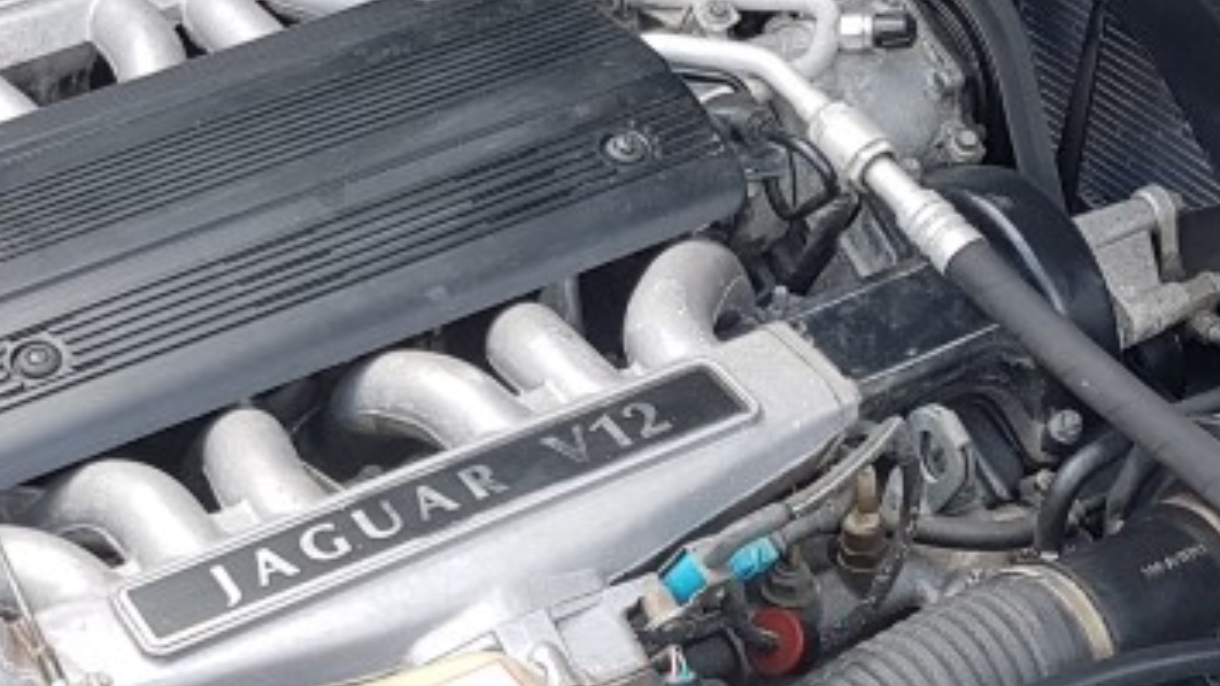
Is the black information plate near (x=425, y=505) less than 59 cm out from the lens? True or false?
False.
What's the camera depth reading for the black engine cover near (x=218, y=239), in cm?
147 cm.
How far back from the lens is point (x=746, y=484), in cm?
141 cm.
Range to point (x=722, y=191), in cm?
154 cm.
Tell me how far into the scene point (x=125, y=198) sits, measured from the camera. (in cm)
149 cm.
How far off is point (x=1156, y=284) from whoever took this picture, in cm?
163 cm.
